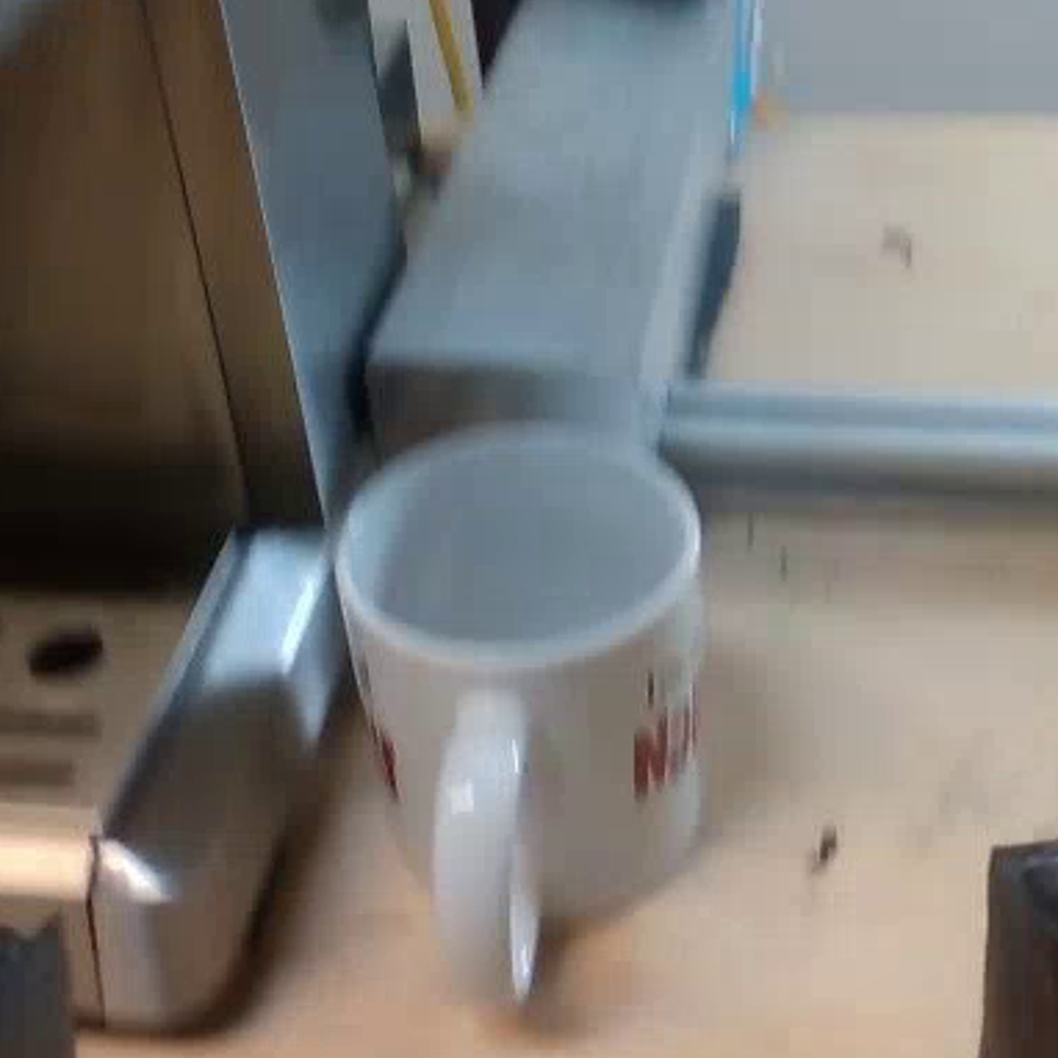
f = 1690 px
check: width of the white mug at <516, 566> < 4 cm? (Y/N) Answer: N
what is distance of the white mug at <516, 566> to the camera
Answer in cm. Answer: approx. 41 cm
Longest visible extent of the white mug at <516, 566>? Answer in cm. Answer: approx. 12 cm
